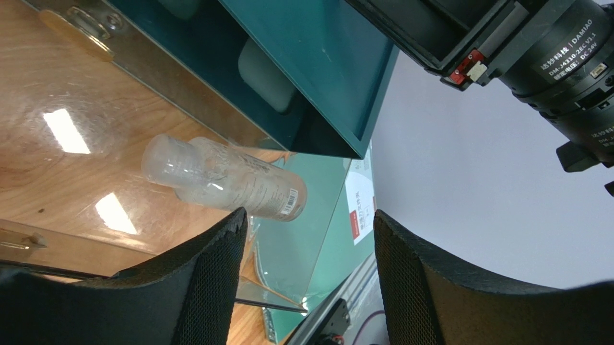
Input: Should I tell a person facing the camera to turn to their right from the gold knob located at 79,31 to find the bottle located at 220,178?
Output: no
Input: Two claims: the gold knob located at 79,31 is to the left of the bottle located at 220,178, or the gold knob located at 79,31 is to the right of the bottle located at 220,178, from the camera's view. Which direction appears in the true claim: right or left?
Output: left
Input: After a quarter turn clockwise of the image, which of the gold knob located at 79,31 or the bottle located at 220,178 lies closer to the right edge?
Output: the gold knob
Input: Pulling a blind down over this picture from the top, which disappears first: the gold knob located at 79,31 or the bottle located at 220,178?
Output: the gold knob
